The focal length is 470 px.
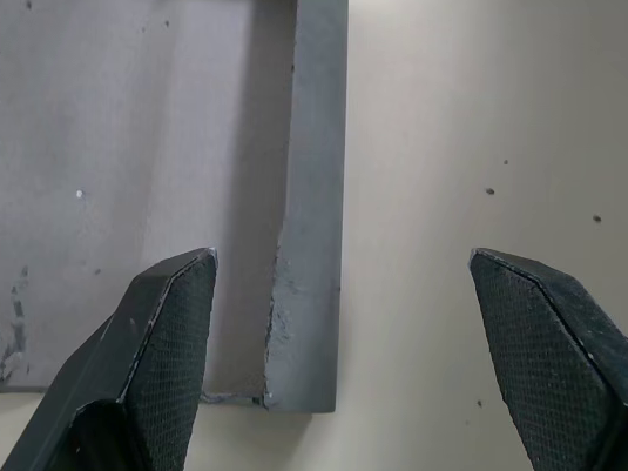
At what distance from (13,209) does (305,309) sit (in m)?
0.084

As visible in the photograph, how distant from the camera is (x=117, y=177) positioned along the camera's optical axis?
14.7cm

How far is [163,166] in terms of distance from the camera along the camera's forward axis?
150mm

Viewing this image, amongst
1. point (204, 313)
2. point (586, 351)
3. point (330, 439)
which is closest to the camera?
point (586, 351)

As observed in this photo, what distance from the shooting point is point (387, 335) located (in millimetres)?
140

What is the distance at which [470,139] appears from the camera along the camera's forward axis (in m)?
0.163

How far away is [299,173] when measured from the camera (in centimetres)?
12.4

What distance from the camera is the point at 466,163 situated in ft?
0.527

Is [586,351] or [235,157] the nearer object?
[586,351]

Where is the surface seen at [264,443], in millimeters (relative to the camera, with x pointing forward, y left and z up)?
(129, 14, -58)

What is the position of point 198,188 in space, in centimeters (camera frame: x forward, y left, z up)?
(14.8, 3.7, 1.5)

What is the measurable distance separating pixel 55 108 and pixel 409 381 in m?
0.135

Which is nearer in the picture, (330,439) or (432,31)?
(330,439)

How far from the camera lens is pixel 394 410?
0.438ft

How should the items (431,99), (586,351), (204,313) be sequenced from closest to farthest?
(586,351) → (204,313) → (431,99)

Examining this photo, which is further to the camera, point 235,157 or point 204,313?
point 235,157

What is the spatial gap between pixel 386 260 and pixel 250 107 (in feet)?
0.229

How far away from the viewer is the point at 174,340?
0.250ft

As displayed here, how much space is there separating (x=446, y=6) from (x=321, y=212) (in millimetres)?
113

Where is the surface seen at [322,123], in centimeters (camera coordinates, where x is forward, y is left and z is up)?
(13.4, -0.3, 3.3)

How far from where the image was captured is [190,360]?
8.6 cm

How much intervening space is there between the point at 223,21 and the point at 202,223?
3.16 inches
